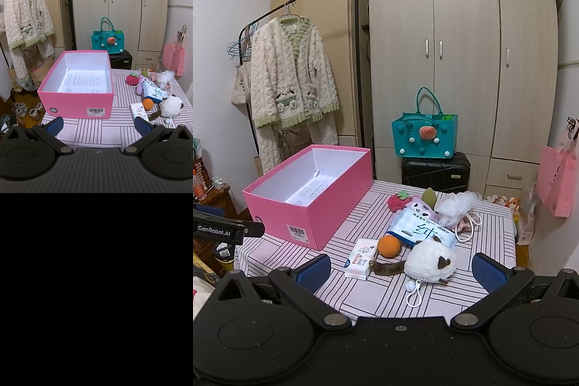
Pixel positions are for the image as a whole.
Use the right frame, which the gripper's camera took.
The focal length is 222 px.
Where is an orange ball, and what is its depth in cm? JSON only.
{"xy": [389, 246], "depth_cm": 39.4}
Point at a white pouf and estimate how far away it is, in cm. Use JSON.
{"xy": [456, 205], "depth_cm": 42.1}
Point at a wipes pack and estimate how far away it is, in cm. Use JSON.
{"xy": [421, 230], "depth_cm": 42.2}
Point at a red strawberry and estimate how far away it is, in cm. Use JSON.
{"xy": [398, 200], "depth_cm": 50.2}
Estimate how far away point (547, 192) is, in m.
0.885
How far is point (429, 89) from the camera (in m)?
1.057
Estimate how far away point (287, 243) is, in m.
0.431
